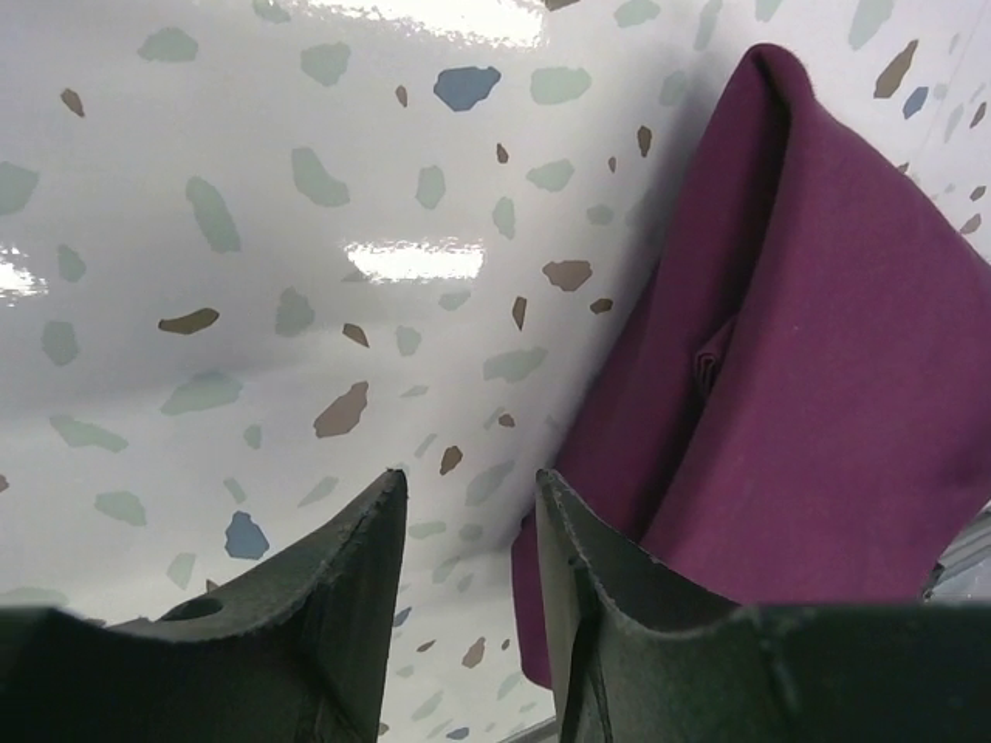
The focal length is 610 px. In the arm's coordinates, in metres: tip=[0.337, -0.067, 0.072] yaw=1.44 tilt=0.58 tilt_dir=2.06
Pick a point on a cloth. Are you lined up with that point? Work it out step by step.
Cloth: at (751, 362)
Going straight down, the gripper lands at: (391, 372)
Gap right in the image ≈ 0.086 m
Gap up in the image ≈ 0.013 m
Image right, in the arm's axes = (cos(yaw), sin(yaw)) = (cos(1.44), sin(1.44)) = (0.130, 0.991)
Image up, in the arm's axes = (-sin(yaw), cos(yaw)) = (-0.991, 0.130)
Move = gap right × image right + gap up × image up = 0.086 × (0.130, 0.991) + 0.013 × (-0.991, 0.130) = (-0.002, 0.087) m
Goal = tip + move = (0.337, -0.067) + (-0.002, 0.087) = (0.335, 0.020) m
Distance to move = √((-0.002)² + 0.087²) = 0.087 m
Lined up (within 0.02 m)? 0.087 ≥ 0.02, so no
